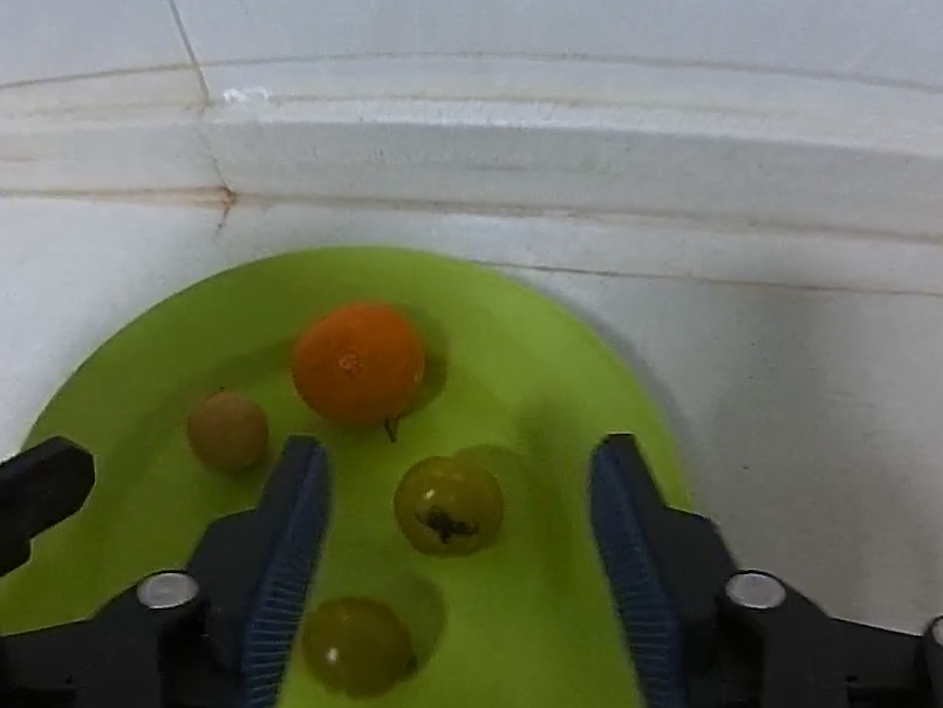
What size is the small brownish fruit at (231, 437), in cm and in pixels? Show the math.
True size ~ 2.6 cm
Edges: (212, 394), (246, 472)
Size in the image = sqrt((246 - 212)**2 + (472 - 394)**2) = 85 px
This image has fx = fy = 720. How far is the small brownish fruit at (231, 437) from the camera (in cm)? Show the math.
Distance from the camera = focal length * true size / size in the image = 720 * 2.6 / 85 = 22.0 cm
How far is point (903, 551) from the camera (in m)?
0.17
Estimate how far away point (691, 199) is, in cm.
26.3
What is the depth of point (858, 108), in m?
0.23
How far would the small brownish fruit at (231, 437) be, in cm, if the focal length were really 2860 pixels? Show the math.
Distance from the camera = focal length * true size / size in the image = 2860 * 2.6 / 85 = 87.5 cm
